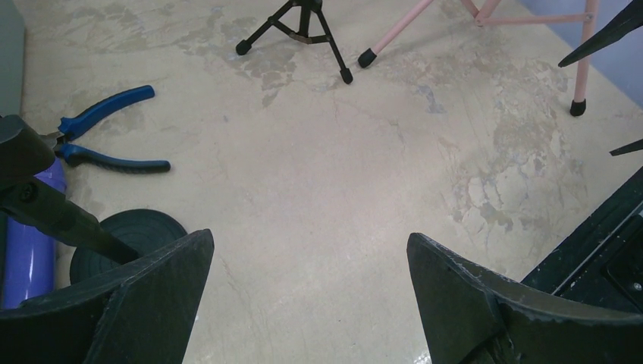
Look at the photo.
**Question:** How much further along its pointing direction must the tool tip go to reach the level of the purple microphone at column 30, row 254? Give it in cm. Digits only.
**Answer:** 6.4

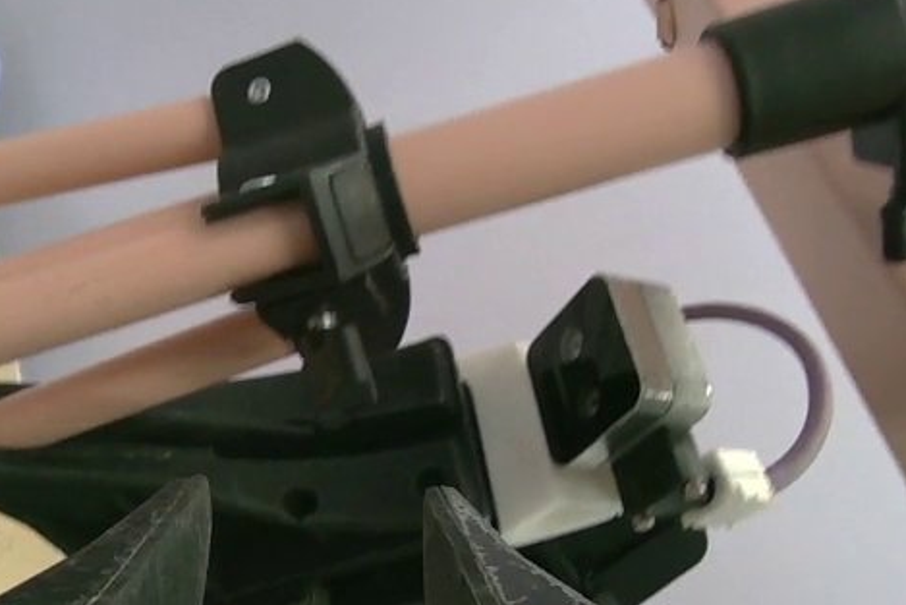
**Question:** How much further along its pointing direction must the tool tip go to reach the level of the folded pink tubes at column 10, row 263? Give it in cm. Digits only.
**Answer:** 2.6

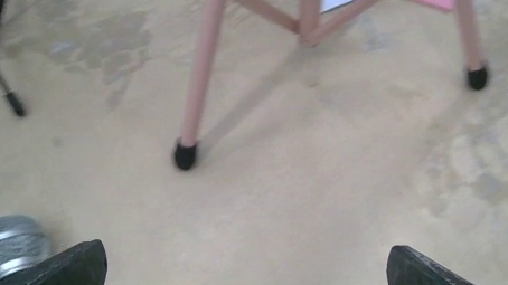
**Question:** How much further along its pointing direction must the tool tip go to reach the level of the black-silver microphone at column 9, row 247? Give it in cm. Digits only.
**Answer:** 10.1

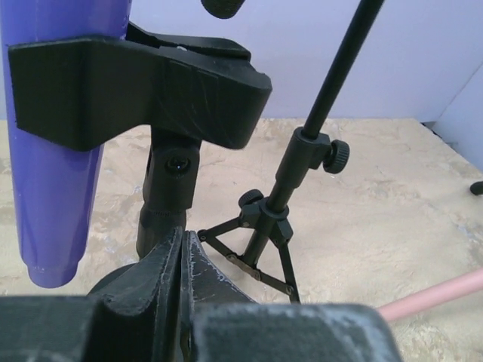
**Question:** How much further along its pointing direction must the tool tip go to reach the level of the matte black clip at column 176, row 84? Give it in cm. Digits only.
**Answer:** 0.9

